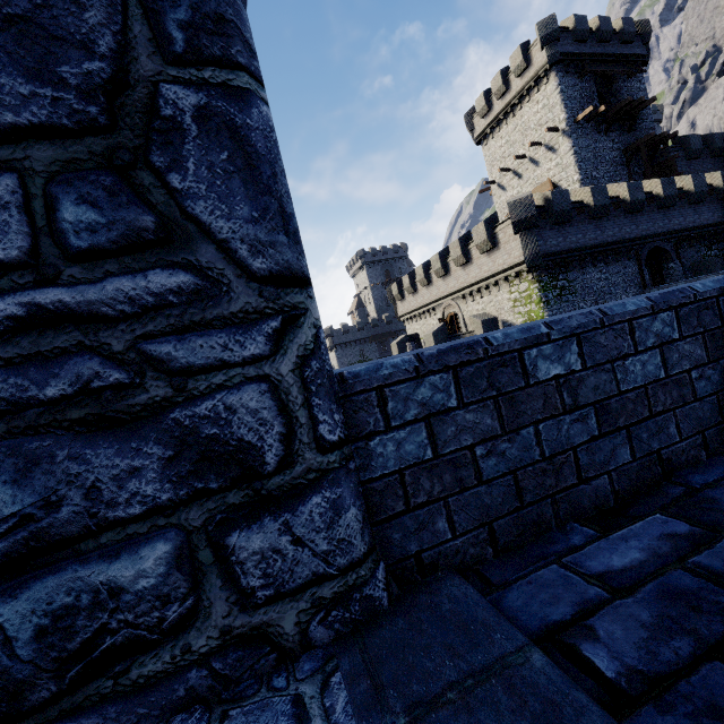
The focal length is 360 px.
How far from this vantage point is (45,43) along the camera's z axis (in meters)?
1.20

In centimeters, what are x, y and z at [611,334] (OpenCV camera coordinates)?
(136, -15, 198)

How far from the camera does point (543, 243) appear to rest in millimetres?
20953

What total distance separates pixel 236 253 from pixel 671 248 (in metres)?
32.5

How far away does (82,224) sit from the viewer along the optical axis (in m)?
1.20

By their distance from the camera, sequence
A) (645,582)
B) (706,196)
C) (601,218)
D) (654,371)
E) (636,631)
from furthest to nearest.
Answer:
(706,196)
(601,218)
(654,371)
(645,582)
(636,631)

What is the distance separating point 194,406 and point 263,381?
0.81 ft

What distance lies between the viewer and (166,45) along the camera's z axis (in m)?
1.30

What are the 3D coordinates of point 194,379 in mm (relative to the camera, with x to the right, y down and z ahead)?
(-590, 62, 1271)

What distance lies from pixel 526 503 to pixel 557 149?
36934mm

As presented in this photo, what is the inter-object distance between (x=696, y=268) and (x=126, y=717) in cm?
3315

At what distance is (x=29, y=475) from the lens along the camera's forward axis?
1125mm

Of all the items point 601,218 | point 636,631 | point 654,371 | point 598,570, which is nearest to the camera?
point 636,631

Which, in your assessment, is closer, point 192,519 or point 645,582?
point 192,519

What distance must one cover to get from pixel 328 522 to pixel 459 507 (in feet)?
2.11

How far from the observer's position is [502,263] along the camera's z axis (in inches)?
912

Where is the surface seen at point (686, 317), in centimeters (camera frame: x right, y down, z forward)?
(193, -27, 215)

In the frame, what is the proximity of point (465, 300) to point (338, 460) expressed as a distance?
28.6 m

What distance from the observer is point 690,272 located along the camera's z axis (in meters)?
25.0

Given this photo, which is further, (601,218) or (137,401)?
(601,218)

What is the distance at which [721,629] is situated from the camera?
3.66 feet

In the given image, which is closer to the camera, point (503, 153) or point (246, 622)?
point (246, 622)

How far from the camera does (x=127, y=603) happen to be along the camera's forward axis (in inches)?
46.5
